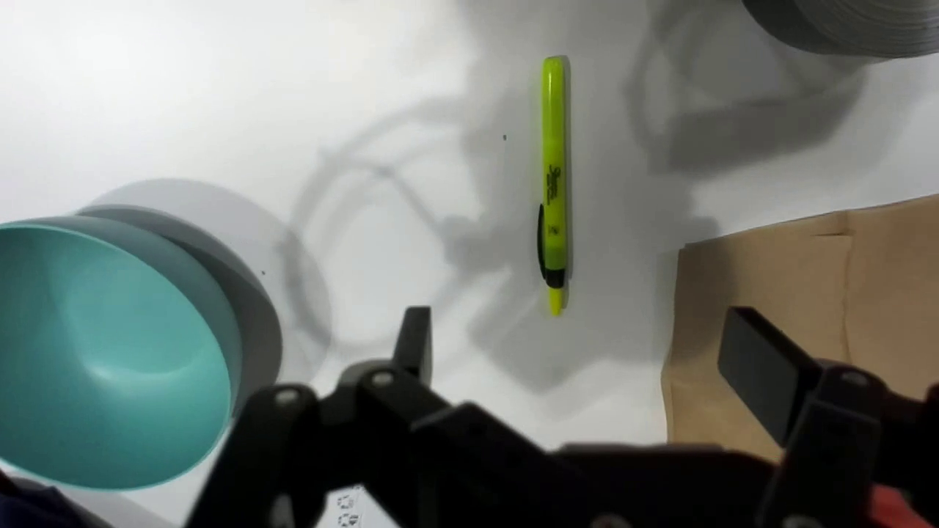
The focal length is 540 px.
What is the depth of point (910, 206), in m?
0.331
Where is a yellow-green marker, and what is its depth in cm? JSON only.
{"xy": [552, 213], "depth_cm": 31.9}
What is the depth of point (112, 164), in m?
0.313
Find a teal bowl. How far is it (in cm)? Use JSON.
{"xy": [122, 342], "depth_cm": 35.9}
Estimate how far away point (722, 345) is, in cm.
15.6
